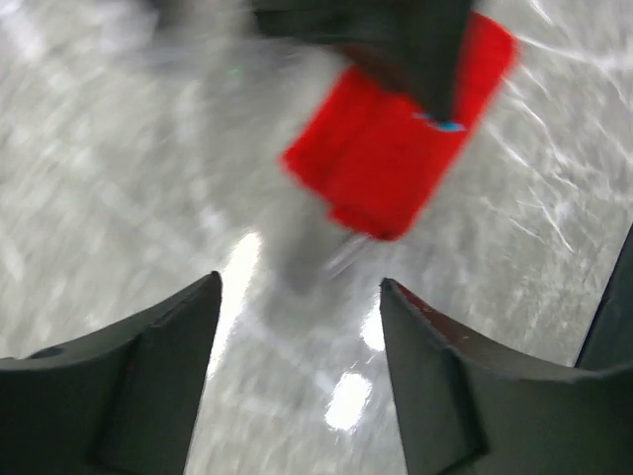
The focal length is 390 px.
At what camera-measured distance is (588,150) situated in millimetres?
258

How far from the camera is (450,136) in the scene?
21.6 centimetres

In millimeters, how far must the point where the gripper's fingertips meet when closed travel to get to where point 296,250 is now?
107

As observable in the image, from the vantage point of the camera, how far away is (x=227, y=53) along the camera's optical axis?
0.837 ft

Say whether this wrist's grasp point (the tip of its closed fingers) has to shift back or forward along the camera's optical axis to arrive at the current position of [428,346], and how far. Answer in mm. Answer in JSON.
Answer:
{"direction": "back", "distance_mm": 62}

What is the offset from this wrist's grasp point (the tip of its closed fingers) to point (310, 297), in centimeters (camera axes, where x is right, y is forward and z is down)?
(0.3, 10.7, 2.0)

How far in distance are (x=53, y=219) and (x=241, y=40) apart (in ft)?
0.565

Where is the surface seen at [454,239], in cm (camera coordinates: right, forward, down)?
(9.3, 25.7, 0.0)

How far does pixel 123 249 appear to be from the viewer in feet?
0.835

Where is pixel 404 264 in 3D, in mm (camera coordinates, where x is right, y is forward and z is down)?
(59, 257, 16)

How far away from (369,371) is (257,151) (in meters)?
0.163

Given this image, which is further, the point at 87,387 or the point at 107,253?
the point at 107,253

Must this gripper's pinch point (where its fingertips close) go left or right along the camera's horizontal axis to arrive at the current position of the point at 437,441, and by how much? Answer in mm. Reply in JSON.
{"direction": "right", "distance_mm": 32}

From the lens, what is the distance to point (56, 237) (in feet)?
0.834

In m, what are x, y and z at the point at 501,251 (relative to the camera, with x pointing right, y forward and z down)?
(0.125, 0.258, 0.008)

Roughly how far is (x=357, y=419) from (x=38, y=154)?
10.85 inches

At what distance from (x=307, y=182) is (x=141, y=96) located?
12.5cm

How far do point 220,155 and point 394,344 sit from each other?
0.590 ft

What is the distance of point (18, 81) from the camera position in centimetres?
25.4

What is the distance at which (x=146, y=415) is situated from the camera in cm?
8.6

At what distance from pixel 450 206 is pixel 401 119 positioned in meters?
0.076

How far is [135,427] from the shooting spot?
8.2 centimetres

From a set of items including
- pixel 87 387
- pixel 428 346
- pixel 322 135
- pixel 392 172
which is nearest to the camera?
pixel 87 387

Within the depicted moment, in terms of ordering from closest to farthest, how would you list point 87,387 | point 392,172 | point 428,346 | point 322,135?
point 87,387 < point 428,346 < point 392,172 < point 322,135

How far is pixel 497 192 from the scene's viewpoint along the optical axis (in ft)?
0.845

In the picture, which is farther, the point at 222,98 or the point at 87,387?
the point at 222,98

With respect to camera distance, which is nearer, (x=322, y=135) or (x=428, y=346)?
(x=428, y=346)
